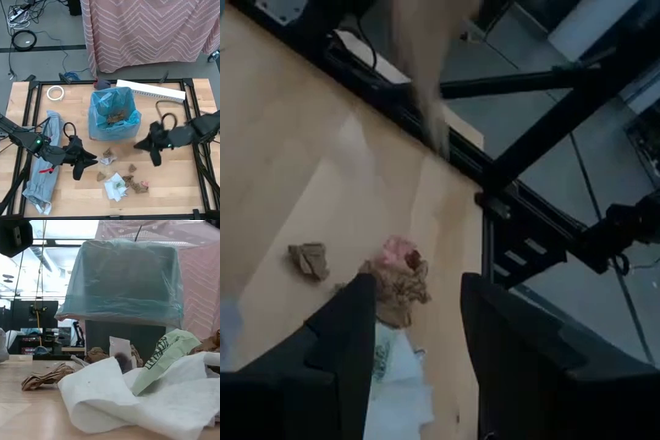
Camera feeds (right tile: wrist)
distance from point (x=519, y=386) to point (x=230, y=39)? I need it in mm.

About 549 millimetres, straight-line.

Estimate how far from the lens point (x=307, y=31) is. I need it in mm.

Its depth is about 539 millimetres.

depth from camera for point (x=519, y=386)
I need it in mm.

That's 74 millimetres.

